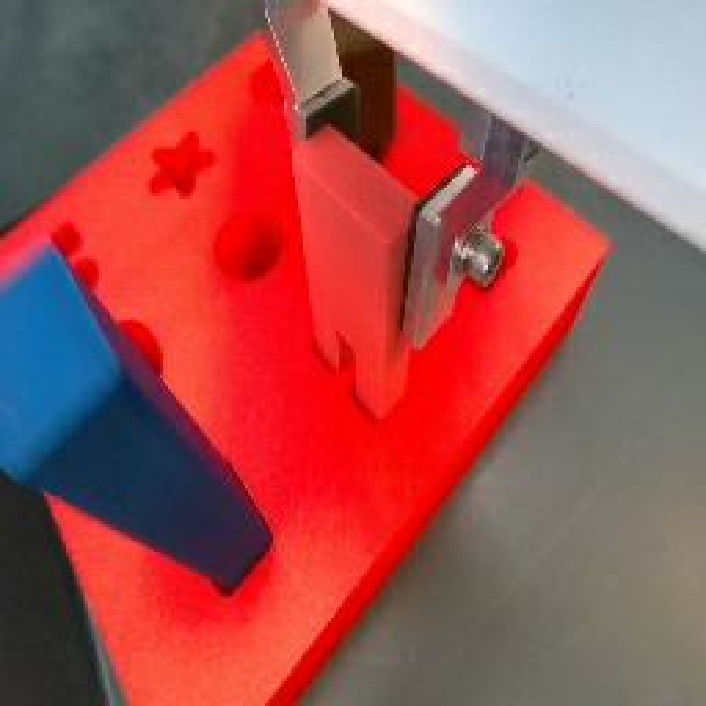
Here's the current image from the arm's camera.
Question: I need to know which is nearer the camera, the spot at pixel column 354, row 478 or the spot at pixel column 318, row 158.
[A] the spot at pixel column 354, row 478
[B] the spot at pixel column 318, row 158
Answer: B

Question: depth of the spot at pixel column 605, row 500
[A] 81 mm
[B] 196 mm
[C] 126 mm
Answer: B

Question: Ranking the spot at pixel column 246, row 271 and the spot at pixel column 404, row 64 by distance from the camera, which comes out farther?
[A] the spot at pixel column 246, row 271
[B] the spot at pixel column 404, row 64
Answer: B

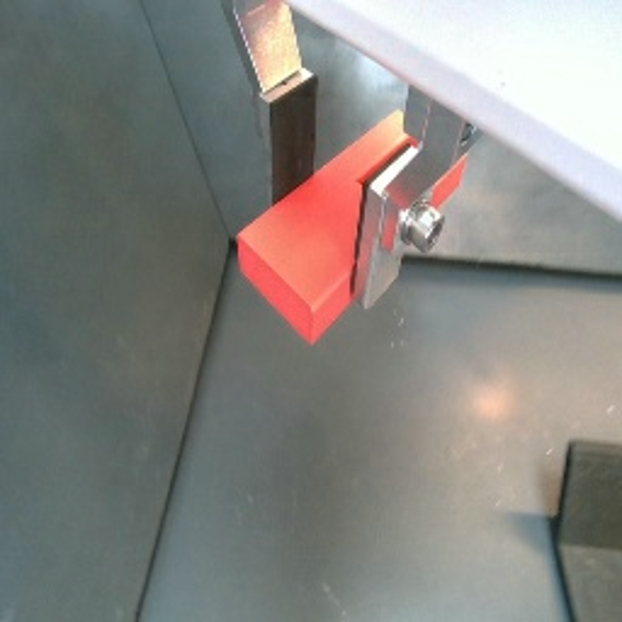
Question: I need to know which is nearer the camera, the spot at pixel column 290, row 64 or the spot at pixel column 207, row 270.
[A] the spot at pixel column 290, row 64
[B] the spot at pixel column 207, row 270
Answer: A

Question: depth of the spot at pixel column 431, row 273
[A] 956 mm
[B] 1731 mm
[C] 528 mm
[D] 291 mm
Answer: D

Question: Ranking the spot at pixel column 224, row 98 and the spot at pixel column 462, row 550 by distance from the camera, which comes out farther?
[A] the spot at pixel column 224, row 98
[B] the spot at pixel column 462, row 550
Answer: A

